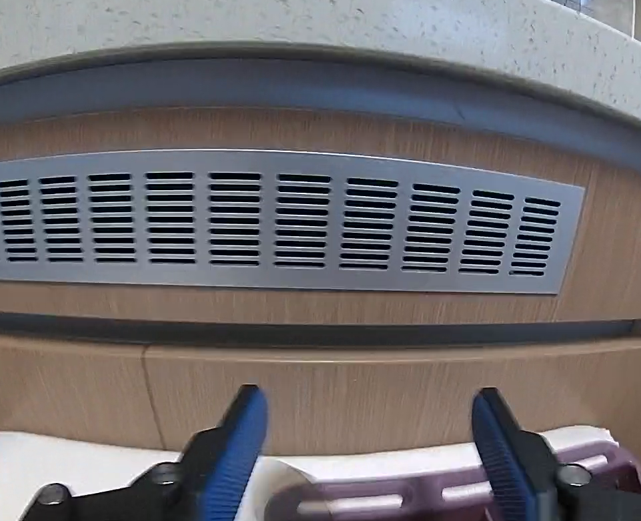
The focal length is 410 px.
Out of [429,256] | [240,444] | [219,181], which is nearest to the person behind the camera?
[240,444]

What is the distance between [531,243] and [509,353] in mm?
89

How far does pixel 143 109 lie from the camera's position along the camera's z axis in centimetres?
19.6

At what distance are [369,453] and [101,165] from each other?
0.276 m

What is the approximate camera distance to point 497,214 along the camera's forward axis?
23.2cm

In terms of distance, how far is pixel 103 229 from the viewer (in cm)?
21.7

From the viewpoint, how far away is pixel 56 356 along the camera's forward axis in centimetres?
24.8

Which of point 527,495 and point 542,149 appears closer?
point 527,495

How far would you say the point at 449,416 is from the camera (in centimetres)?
28.9

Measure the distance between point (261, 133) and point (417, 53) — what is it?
0.088 metres

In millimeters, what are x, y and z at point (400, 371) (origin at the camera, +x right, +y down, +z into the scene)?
(54, 76, 270)

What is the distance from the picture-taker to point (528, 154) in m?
0.220

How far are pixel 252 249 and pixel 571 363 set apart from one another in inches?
10.36

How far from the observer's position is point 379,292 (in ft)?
0.805

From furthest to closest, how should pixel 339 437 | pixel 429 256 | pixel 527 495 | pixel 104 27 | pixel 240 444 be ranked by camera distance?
pixel 339 437 > pixel 429 256 > pixel 104 27 > pixel 240 444 > pixel 527 495

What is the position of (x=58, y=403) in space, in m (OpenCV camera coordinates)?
(-0.209, 0.106, 0.260)

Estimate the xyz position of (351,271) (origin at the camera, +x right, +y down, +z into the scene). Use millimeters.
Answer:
(18, 6, 239)

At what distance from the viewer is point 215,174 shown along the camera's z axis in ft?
0.697

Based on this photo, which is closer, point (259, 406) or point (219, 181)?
point (259, 406)

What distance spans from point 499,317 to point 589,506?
21.7 centimetres

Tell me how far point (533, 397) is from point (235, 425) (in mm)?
287

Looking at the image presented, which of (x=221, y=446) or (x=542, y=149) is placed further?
(x=542, y=149)

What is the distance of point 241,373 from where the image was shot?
26.2 cm
